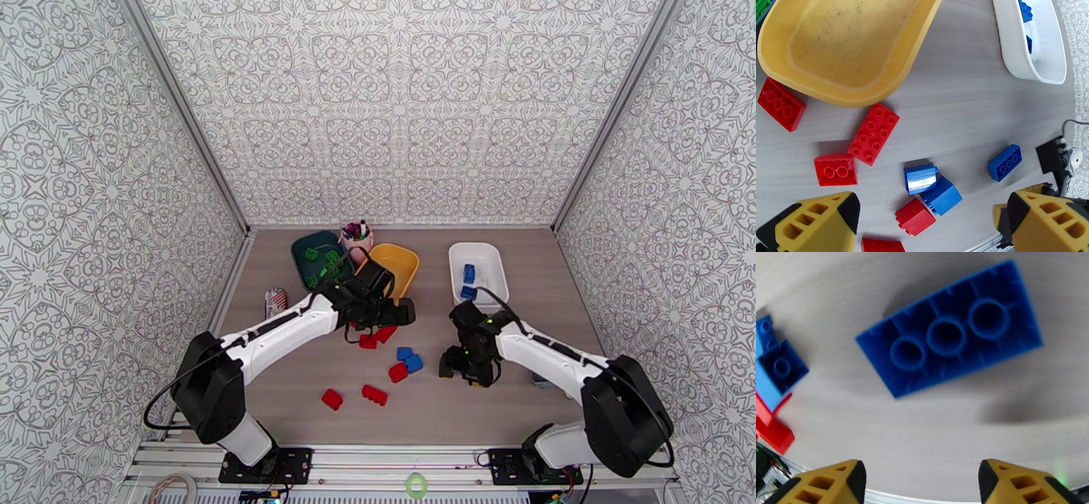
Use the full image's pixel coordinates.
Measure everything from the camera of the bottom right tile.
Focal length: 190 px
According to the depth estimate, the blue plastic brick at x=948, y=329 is 6.7 centimetres from the camera.
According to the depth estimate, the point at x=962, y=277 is 7.0 centimetres from the camera.
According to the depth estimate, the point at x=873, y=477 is 18.3 centimetres from the camera.
